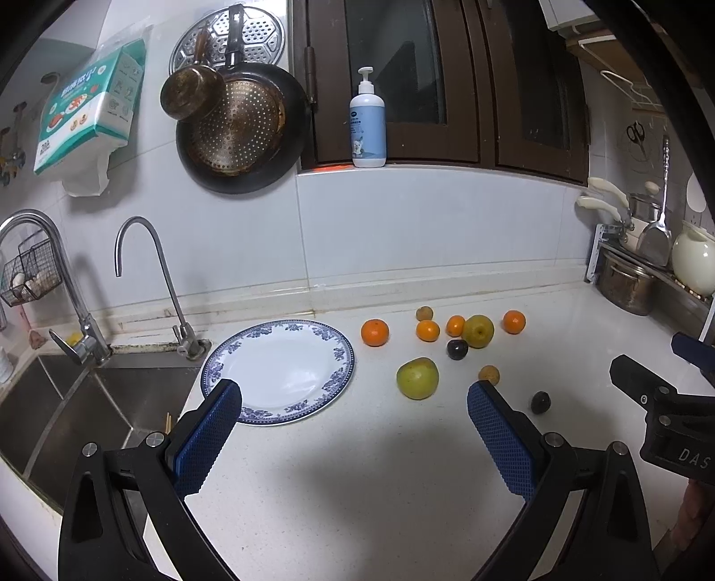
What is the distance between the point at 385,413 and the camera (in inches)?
11.34

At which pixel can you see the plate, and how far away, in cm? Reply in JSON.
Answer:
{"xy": [250, 357], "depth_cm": 38.0}

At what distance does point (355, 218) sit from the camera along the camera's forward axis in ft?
1.447

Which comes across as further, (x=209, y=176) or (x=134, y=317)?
(x=134, y=317)

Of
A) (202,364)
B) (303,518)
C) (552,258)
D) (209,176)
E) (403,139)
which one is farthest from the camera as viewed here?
(552,258)

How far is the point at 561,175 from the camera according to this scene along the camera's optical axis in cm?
48.9

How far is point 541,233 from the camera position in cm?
48.8

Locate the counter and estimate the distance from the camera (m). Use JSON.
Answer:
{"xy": [357, 469], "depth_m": 0.226}

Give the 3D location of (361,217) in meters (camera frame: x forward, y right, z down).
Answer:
(0.442, 0.012, -0.142)

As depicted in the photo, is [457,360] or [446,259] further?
[446,259]

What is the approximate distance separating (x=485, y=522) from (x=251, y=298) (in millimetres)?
475

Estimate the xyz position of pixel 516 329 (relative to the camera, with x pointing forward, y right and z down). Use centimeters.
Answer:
(38.1, 25.7, 4.1)

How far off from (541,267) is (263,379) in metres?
0.609

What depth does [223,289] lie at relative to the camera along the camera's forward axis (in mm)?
470

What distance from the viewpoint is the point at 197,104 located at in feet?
0.830

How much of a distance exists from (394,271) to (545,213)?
1.213ft

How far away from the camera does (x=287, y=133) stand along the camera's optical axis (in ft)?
1.082

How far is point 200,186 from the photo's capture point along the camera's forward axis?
37.6 cm

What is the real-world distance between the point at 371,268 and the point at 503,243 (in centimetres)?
27.9
